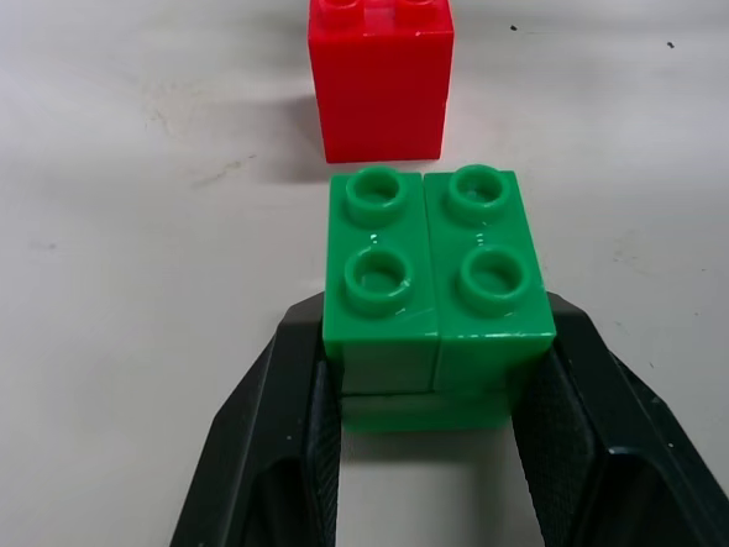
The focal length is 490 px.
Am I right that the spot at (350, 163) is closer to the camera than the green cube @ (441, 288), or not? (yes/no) No.
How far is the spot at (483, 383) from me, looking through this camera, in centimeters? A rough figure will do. Its depth is about 8 cm.
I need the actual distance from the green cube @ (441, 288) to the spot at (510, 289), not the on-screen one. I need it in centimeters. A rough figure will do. ~1 cm
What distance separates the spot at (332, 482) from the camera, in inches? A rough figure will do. Approximately 3 in.
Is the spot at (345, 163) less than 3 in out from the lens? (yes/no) No.
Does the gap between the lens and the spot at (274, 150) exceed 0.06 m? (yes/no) Yes.
